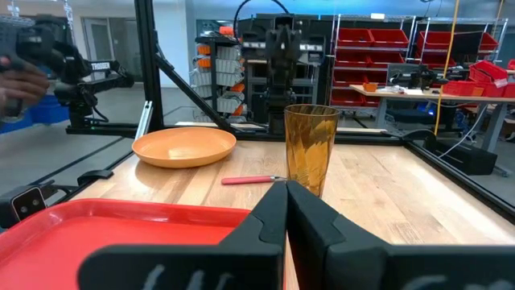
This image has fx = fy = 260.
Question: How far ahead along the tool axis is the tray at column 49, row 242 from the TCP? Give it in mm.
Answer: 169 mm

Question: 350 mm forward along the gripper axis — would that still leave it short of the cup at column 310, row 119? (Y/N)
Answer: N

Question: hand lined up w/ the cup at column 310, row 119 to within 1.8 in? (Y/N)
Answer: N

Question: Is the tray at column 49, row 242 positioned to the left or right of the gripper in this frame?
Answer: Left

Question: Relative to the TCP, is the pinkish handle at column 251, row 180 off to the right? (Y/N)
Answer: N

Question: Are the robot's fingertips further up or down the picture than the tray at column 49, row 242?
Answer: Up

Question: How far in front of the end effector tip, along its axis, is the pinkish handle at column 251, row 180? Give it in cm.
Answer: 35.6 cm

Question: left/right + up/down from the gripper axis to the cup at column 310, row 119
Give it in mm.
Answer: Right: 63 mm, down: 40 mm

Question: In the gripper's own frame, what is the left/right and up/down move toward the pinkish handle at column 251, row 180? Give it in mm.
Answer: Left: 26 mm, down: 185 mm

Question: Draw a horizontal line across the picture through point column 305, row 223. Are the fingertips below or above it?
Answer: Above

